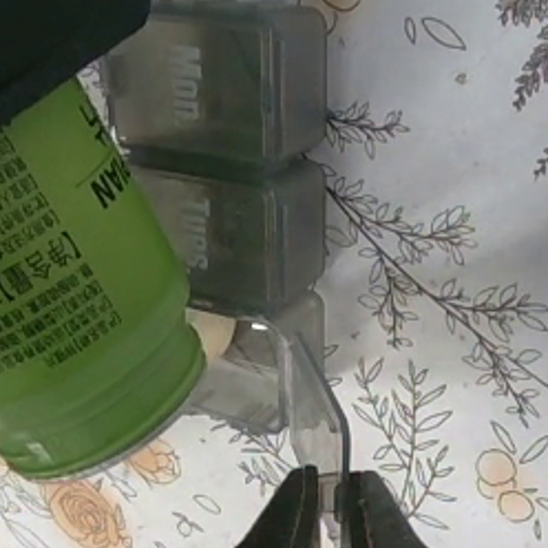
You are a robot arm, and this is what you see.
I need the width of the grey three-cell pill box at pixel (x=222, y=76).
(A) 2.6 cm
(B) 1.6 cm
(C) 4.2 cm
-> (A)
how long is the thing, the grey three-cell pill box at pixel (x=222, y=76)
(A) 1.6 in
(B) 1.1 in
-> (A)
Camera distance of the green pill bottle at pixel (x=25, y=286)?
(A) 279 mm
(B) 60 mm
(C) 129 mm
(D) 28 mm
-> (C)
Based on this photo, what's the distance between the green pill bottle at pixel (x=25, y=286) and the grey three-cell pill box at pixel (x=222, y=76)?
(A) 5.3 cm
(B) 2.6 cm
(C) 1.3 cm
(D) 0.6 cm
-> (A)
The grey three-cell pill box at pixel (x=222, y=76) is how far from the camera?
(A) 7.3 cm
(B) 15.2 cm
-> (B)
